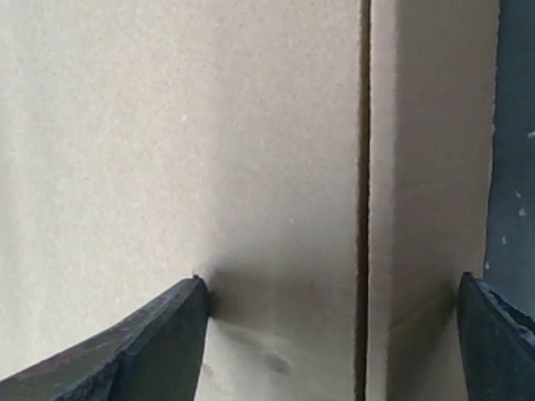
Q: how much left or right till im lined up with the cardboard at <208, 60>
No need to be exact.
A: It comes to 0.03 metres to the left.
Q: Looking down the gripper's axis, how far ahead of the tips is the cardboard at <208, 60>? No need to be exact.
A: 0.03 metres forward.
